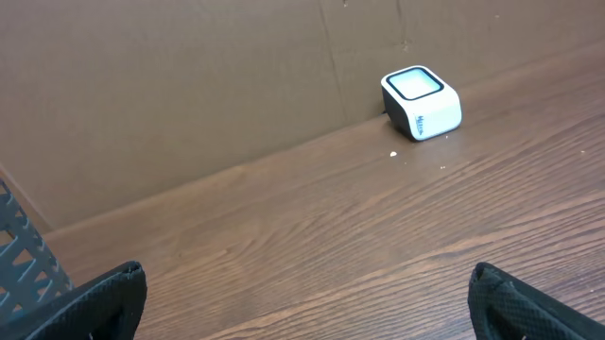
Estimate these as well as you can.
Query: How big a vertical shift, in the gripper's frame, aims the gripper at the grey basket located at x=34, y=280?
Result: Down 0.107 m
Query: left or right for the grey basket
Result: Left
Query: Give the along-axis distance from the fingertip plane to the grey basket.
Result: Around 0.103 m
